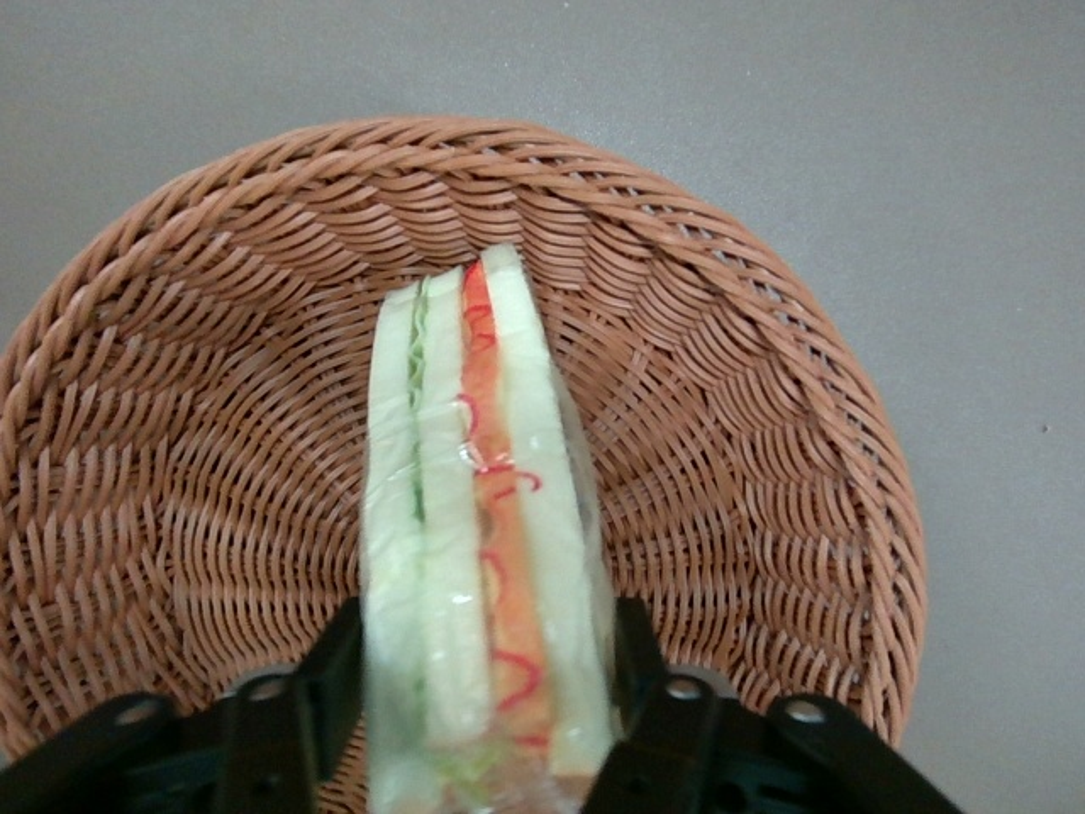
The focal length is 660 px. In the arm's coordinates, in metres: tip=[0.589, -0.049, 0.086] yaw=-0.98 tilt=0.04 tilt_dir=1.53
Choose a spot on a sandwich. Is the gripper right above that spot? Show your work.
Sandwich: at (482, 560)
Going straight down, the gripper lands at: (498, 626)
Gap right in the picture ≈ 0.000 m
Gap up in the picture ≈ 0.027 m
Picture right, in the arm's axes = (cos(yaw), sin(yaw)) = (cos(-0.98), sin(-0.98)) = (0.557, -0.830)
Picture up, in the arm's axes = (-sin(yaw), cos(yaw)) = (0.830, 0.557)
Move = gap right × picture right + gap up × picture up = 0.000 × (0.557, -0.830) + 0.027 × (0.830, 0.557) = (0.022, 0.015) m
Goal = tip + move = (0.589, -0.049) + (0.022, 0.015) = (0.611, -0.034) m
Length of the move = √(0.022² + 0.015²) = 0.027 m
Lined up (within 0.02 m)? 0.027 ≥ 0.02, so no
